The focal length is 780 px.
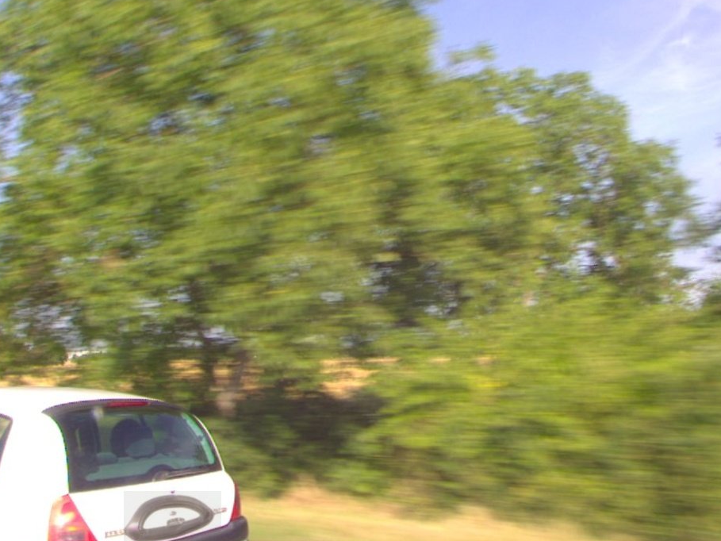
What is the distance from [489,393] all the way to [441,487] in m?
1.30

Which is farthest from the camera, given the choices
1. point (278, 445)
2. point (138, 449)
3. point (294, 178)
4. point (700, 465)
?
point (278, 445)

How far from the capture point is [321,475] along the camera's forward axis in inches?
462

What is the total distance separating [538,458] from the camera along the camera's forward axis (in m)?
7.99

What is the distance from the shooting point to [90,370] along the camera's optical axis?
40.8 feet

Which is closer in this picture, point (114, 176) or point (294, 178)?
point (294, 178)

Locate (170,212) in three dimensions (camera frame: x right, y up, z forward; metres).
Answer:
(-2.41, 0.69, 9.95)

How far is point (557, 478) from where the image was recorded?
8506 millimetres

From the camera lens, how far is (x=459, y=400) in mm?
9670

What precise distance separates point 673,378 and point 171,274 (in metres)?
6.10

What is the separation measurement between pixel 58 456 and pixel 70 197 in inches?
268

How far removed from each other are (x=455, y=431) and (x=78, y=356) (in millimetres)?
6658

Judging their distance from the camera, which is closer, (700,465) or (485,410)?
(700,465)

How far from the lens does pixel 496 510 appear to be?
28.4 ft

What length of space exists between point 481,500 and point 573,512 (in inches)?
47.6

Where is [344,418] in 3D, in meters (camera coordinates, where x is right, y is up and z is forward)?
(-0.29, -2.51, 13.54)

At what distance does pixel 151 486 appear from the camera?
3.45 metres

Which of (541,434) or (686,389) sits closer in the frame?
(686,389)

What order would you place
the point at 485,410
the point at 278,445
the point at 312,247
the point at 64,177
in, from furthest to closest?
1. the point at 278,445
2. the point at 64,177
3. the point at 485,410
4. the point at 312,247

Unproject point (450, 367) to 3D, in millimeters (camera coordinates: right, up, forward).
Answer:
(1128, -1181, 9793)

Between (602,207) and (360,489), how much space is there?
15.7 metres

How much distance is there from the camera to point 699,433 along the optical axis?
24.5 feet

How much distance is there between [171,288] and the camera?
9.53m
